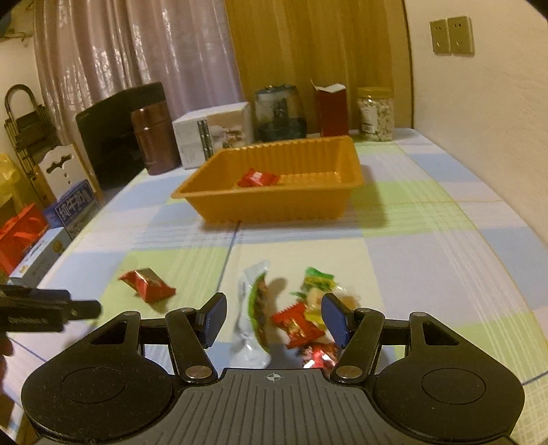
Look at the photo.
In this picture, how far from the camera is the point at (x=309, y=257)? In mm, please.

Estimated at 299 mm.

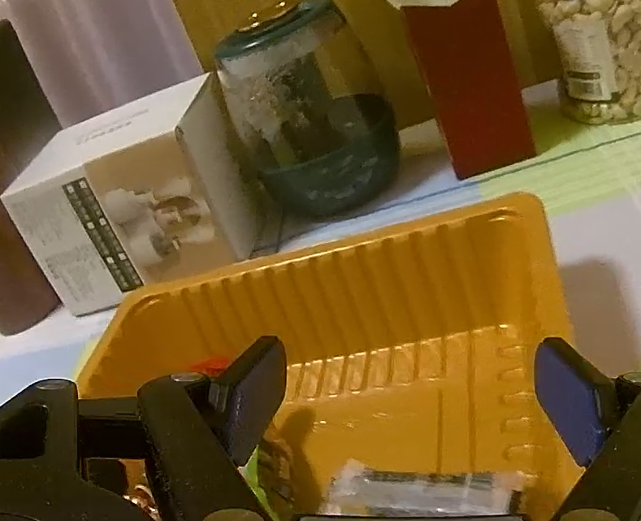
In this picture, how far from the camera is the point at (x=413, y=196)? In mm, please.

Estimated at 479 mm.

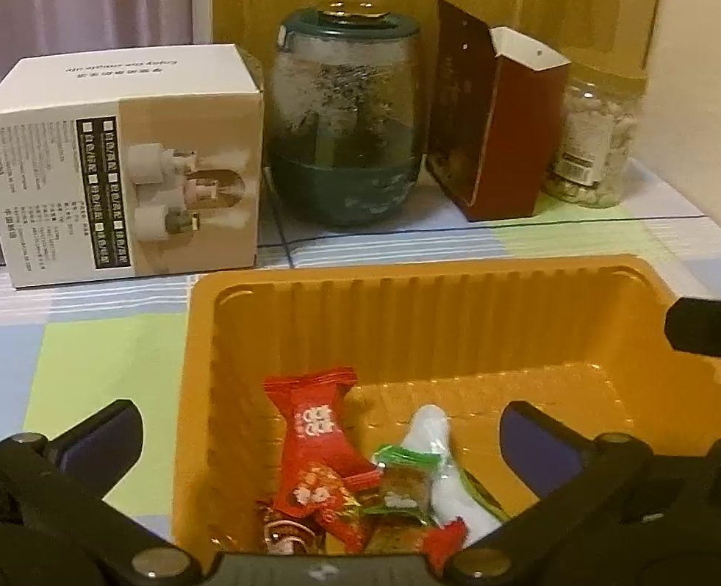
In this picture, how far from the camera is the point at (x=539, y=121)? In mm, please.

Estimated at 413 mm.

